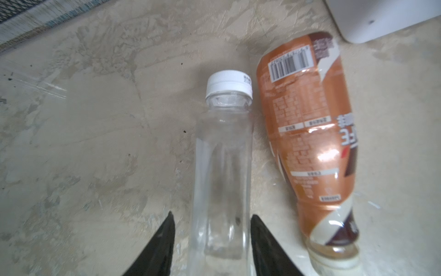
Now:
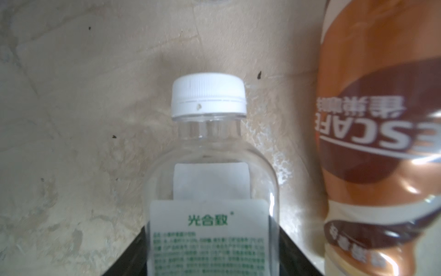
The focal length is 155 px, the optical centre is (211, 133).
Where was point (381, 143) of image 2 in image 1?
moved
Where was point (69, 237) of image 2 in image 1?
[137, 200]
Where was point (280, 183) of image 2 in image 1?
hidden
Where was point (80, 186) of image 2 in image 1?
[154, 163]
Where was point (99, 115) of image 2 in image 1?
[177, 116]
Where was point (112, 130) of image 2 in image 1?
[184, 127]
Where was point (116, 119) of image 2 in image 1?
[188, 120]
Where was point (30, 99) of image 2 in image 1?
[135, 102]
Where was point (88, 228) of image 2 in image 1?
[152, 195]
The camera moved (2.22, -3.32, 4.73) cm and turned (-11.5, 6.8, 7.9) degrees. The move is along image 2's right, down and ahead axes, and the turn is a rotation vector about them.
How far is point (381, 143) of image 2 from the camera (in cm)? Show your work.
In image 1: it moved, so can't triangulate
Estimated depth ≈ 6.2 cm
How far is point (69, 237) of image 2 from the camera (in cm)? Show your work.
In image 1: (137, 200)
Lens distortion: small, but non-square pixels can throw off triangulation
Estimated depth ≈ 12.9 cm
